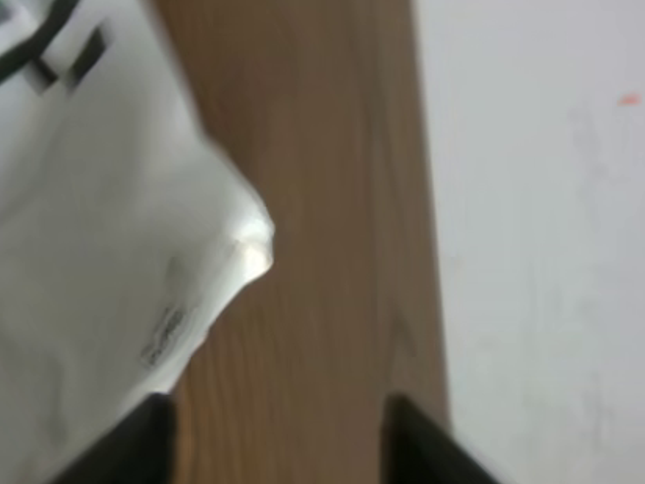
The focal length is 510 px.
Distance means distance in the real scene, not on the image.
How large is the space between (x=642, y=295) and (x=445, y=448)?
0.461 meters

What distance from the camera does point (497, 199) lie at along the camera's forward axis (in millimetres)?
502

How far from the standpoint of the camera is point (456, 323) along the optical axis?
0.564 m

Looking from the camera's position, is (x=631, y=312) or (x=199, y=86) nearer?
(x=199, y=86)

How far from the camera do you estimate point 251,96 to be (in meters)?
0.314

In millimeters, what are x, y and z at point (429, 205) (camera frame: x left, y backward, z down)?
(-107, -532, -37)

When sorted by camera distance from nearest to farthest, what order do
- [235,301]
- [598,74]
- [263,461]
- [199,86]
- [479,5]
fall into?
[199,86] → [235,301] → [263,461] → [598,74] → [479,5]

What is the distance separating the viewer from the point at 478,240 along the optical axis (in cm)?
52.4

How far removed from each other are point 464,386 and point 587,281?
179 millimetres

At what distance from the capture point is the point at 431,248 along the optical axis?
54.1 cm

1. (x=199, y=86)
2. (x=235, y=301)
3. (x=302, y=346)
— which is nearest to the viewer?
(x=199, y=86)

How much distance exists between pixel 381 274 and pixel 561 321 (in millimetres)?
183

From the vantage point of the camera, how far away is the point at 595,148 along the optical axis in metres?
0.447

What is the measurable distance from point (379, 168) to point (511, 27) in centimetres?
16.7

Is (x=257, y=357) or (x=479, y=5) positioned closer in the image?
(x=257, y=357)

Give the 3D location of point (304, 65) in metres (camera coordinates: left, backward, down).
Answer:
(0.013, -0.355, -0.124)

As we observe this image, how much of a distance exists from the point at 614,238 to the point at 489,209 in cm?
10.6

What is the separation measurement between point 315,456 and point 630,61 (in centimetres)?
39.1

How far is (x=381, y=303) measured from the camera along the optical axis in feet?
1.512

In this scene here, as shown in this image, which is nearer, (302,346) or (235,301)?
(235,301)

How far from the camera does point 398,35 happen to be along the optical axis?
462 millimetres

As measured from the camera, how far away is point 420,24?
494 mm

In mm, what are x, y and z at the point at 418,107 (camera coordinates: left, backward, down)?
(-91, -501, -130)
